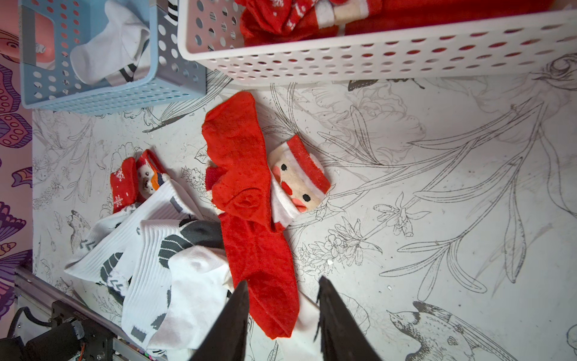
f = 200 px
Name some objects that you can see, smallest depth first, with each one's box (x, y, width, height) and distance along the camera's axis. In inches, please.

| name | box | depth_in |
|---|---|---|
| white plastic basket | [177, 0, 400, 85] | 8.0 |
| blue plastic basket | [20, 0, 186, 114] | 8.7 |
| white sock | [276, 291, 47, 70] | 9.0 |
| red christmas sock | [202, 92, 97, 246] | 9.3 |
| red christmas sock | [205, 167, 21, 24] | 10.1 |
| white sock | [148, 246, 82, 104] | 10.3 |
| white sock | [65, 180, 136, 108] | 11.0 |
| white sock | [121, 220, 103, 129] | 11.4 |
| white sock | [64, 205, 73, 65] | 12.1 |
| red christmas sock | [110, 157, 29, 56] | 12.3 |
| red christmas sock | [136, 149, 34, 53] | 12.4 |
| white sock | [105, 45, 46, 41] | 12.7 |
| white sock | [70, 0, 80, 85] | 12.7 |

